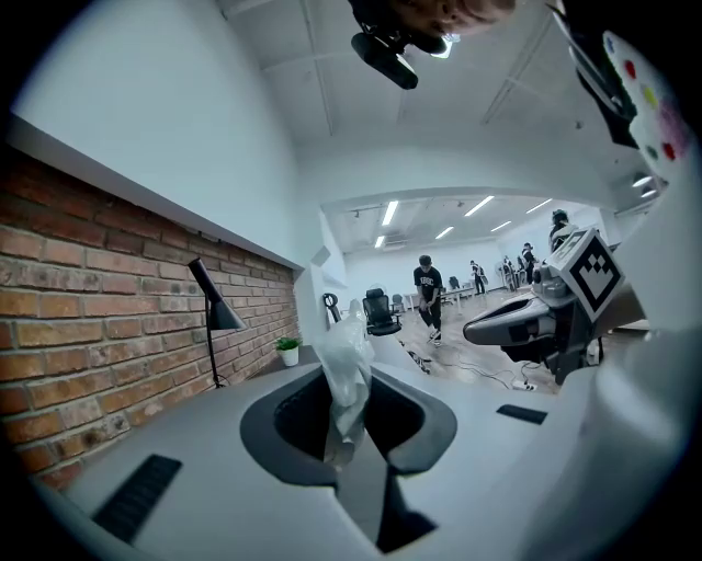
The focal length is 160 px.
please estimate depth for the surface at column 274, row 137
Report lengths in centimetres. The estimated depth of the surface at column 274, row 137 from the camera is 110.5 cm.
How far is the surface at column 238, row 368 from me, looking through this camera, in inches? Seen from the camera, the surface at column 238, row 368 lies at a depth of 25.4 in.
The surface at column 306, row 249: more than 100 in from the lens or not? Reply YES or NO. NO
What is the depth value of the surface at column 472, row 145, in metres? The z-distance from the camera to the surface at column 472, row 145 is 1.684 m.
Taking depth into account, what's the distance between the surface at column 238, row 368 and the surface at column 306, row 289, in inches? The real-world distance between the surface at column 238, row 368 and the surface at column 306, row 289 is approximately 39.1 in.
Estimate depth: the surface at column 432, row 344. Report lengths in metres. The surface at column 432, row 344 is at a depth of 2.704 m.
